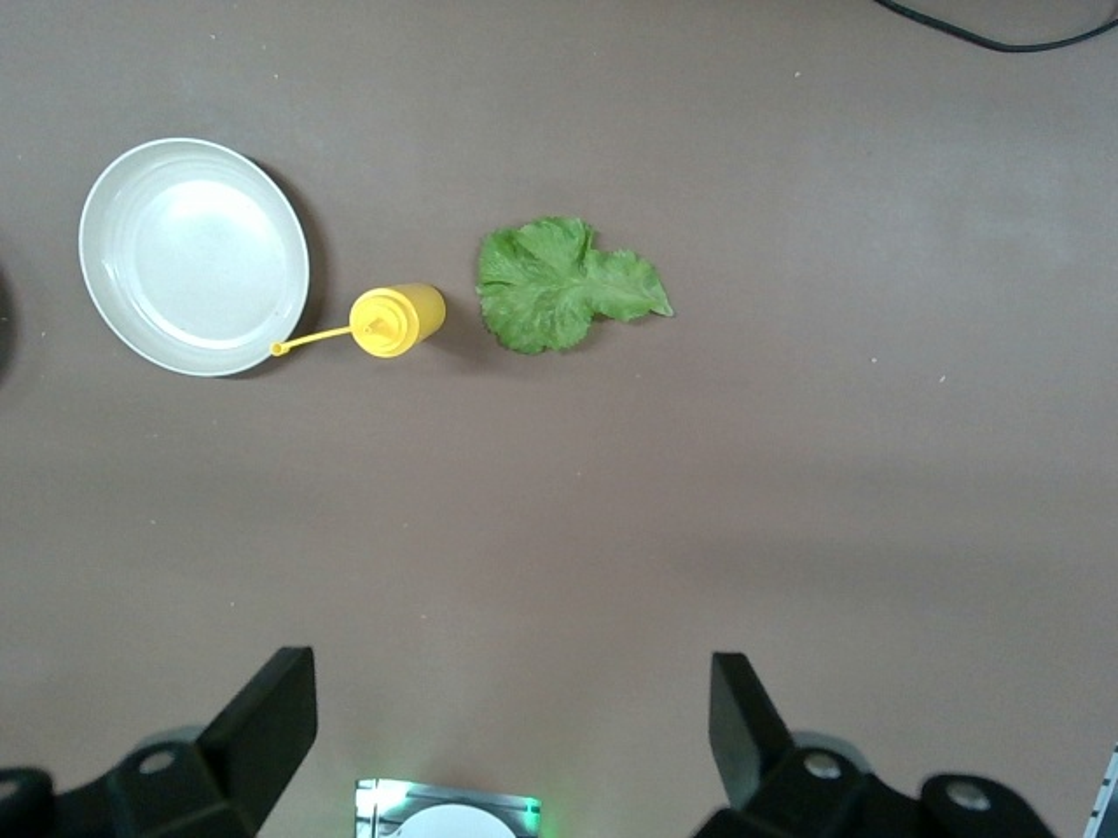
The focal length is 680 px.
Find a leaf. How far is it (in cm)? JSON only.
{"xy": [545, 280], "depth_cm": 58.3}
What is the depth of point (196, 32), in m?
0.557
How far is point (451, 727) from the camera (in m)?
0.699
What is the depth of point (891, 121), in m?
0.558
